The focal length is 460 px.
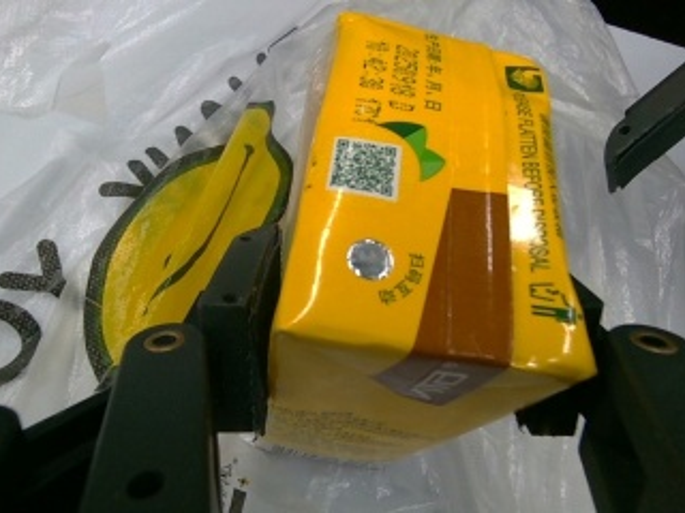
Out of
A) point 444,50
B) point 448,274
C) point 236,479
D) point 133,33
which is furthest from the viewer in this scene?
point 133,33

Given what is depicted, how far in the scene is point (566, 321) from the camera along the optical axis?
6.9cm

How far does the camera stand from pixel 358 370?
0.071 m

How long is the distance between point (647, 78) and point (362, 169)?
28.4cm

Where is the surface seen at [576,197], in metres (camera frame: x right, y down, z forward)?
(0.110, -0.028, 0.221)

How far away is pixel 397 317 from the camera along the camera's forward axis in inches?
2.59

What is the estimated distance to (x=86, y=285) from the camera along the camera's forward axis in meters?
0.153

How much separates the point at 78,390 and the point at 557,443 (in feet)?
0.524

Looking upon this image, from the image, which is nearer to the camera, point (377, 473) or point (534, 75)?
point (534, 75)

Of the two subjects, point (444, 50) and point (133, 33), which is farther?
point (133, 33)

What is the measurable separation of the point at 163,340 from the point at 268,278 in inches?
0.88

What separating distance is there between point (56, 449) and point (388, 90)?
0.078 metres

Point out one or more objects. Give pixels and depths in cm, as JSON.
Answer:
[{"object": "yellow drink carton", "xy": [420, 201], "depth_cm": 7.4}]

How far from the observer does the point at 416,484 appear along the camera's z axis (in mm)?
150

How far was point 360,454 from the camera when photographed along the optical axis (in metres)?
0.123

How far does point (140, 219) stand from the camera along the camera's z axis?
16.3 centimetres

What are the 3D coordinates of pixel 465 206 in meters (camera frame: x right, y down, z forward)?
(0.020, -0.008, 0.075)

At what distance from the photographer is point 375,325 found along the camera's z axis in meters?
0.065
